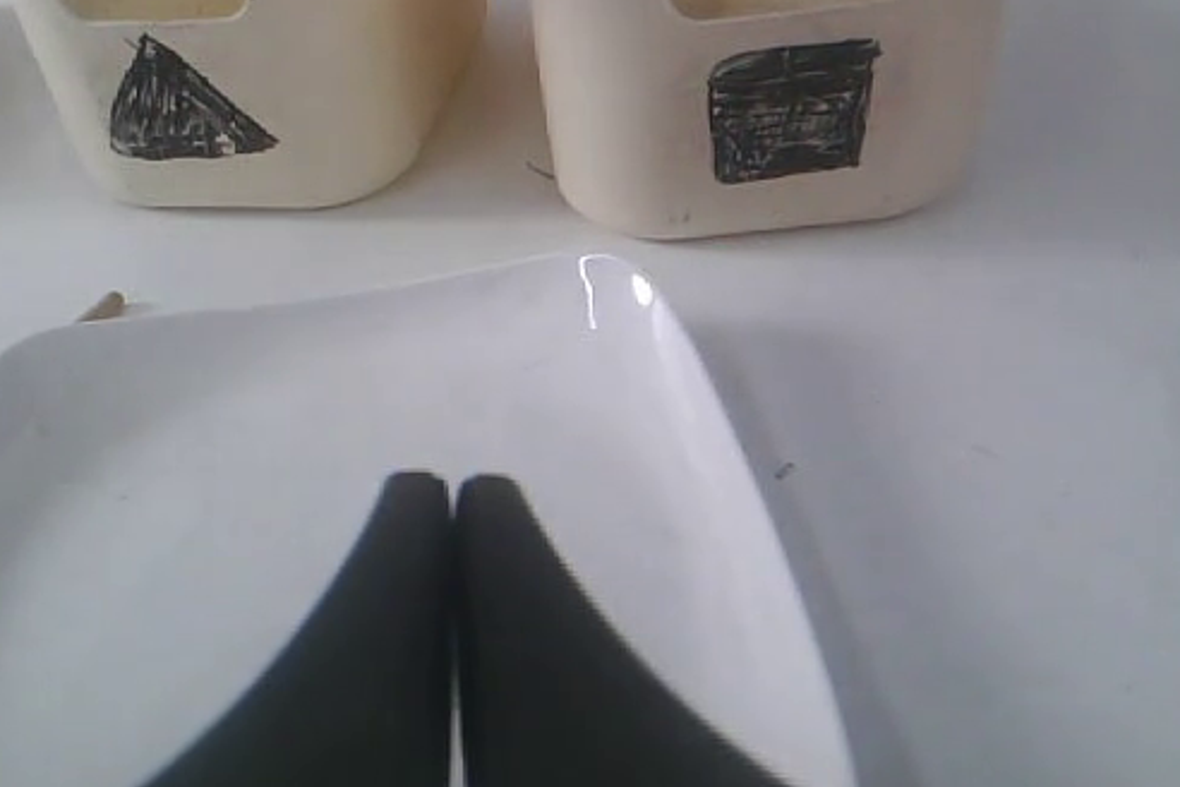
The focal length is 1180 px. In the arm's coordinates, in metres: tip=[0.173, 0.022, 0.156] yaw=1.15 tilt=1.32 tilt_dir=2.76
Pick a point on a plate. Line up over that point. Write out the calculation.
Plate: at (279, 481)
Where the gripper would land: below the picture
Error right in the picture: about -0.068 m
Error up in the picture: about 0.155 m
Picture right, in the arm's axes = (cos(yaw), sin(yaw)) = (cos(1.15), sin(1.15)) = (0.408, 0.913)
Picture up, in the arm's axes = (-sin(yaw), cos(yaw)) = (-0.913, 0.408)
Move = error right * picture right + error up * picture up = -0.068 * (0.408, 0.913) + 0.155 * (-0.913, 0.408) = (-0.169, 0.001) m
New position = tip + move = (0.173, 0.022) + (-0.169, 0.001) = (0.004, 0.023) m
Length of the move = sqrt((-0.169)^2 + 0.001^2) = 0.169 m
Already lined up (within 0.02 m)? 0.169 >= 0.02, so no
